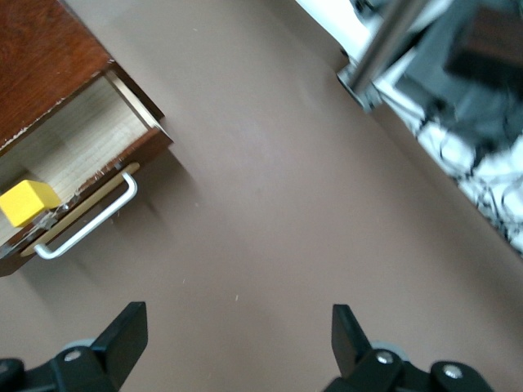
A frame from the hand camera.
Prompt: Determine the lateral and vertical displacement of the end effector required to align it with the block at column 29, row 198 in the gripper's own frame. Reply in plain English.
Response: Move 30.8 centimeters to the left and 2.8 centimeters up to align with the block at column 29, row 198.

Prompt: Left or right: where is the handle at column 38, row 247 relative to the jaws? Reply in plain English.
Response: Left, no doubt.

Prompt: Determine the axial distance between the fingertips and the handle. Reply in plain English.
Response: 29.0 centimeters.

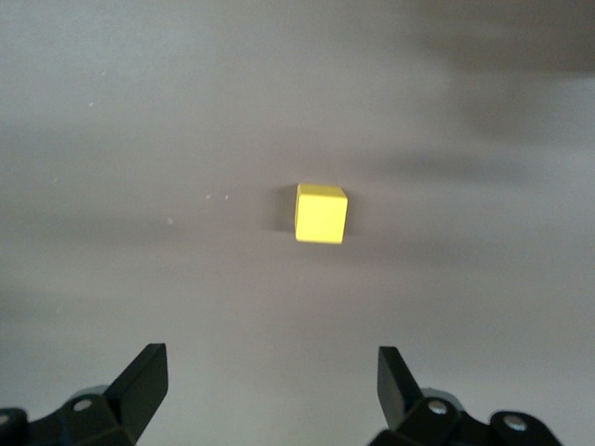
Prompt: Determine the lateral and vertical displacement of the end effector required to align it with the block in the gripper's own frame. Reply in plain English.
Response: Move 3.5 centimeters to the right and 5.5 centimeters up to align with the block.

Prompt: Determine the axial distance between the fingertips and the block. Reply in plain English.
Response: 21.5 centimeters.

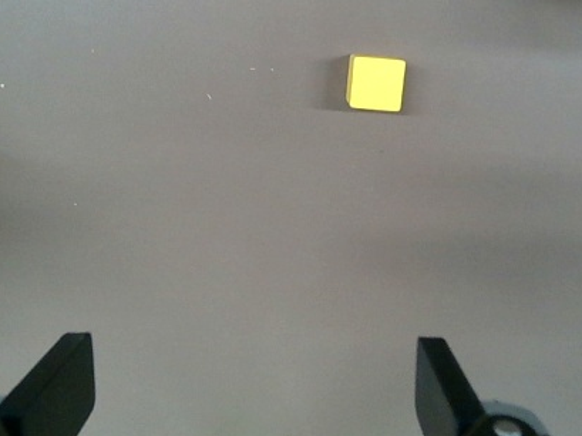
Prompt: Determine the lateral and vertical displacement of the end effector required to align it with the block at column 373, row 77 in the gripper's own frame. Reply in plain English.
Response: Move 8.8 centimeters to the right and 8.6 centimeters up to align with the block at column 373, row 77.

Prompt: Determine the axial distance between the fingertips and the block at column 373, row 77. Reply in plain English.
Response: 38.0 centimeters.

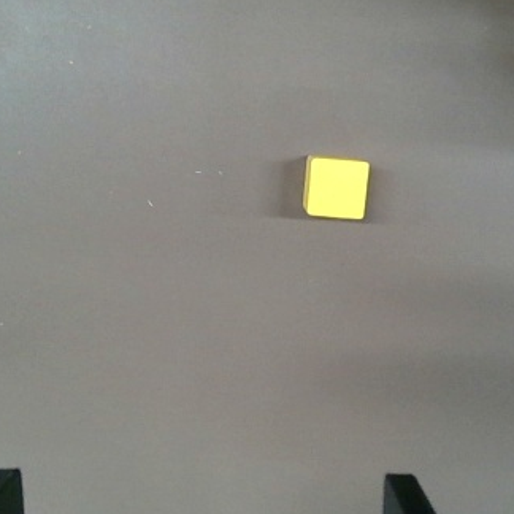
Prompt: Determine the lateral and vertical displacement of the end effector required to align it with the block at column 335, row 180 in the gripper's own frame. Reply in plain English.
Response: Move 8.8 centimeters to the right and 9.0 centimeters up to align with the block at column 335, row 180.

Prompt: Determine the axial distance between the fingertips and the block at column 335, row 180. Reply in plain English.
Response: 37.7 centimeters.

